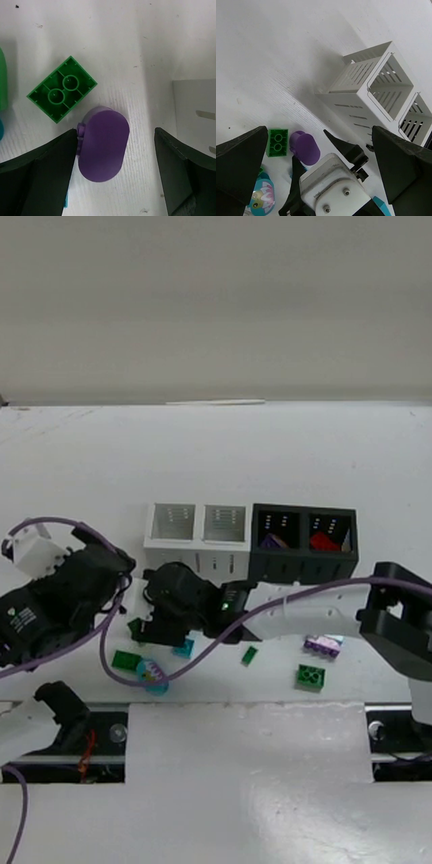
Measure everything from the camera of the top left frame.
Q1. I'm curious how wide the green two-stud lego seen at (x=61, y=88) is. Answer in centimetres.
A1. 3.1

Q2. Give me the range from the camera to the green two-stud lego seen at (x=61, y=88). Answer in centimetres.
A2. 14.8

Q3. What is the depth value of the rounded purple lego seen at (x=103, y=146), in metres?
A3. 0.145

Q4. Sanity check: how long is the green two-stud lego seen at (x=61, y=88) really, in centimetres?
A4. 4.6

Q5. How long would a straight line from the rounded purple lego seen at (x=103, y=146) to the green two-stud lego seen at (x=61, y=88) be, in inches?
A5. 2.3

